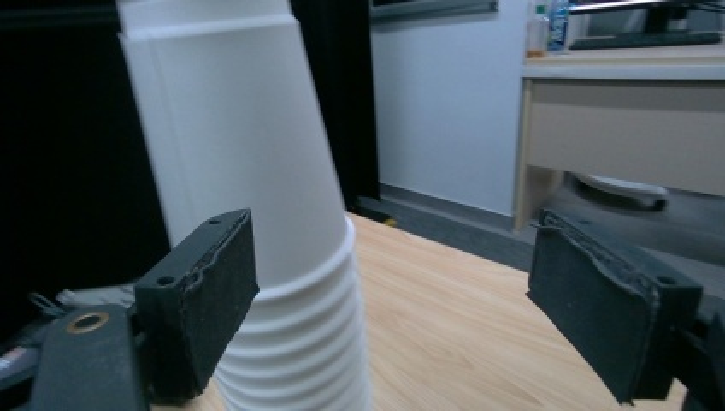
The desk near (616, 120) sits 1272 millimetres from the camera.
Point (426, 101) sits 1707 millimetres from the camera.
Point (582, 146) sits 1382 millimetres from the camera.
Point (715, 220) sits 1560 millimetres from the camera.
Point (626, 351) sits 68 millimetres from the camera.
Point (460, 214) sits 1837 millimetres from the camera.
